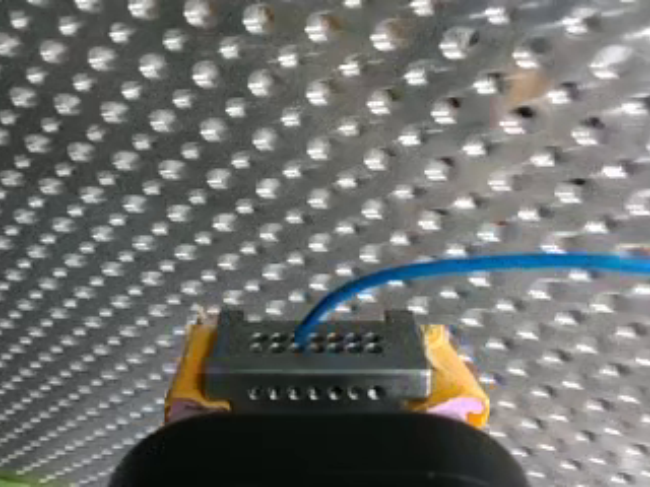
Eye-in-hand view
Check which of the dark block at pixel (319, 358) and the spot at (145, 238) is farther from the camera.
The spot at (145, 238)
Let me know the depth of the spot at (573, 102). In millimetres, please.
Around 176 millimetres
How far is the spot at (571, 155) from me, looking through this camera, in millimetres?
Around 185 millimetres
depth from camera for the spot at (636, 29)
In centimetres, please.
Around 16.1 centimetres
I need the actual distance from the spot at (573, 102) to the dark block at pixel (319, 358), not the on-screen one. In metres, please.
Around 0.113 metres
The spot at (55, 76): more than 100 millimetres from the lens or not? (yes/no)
Yes
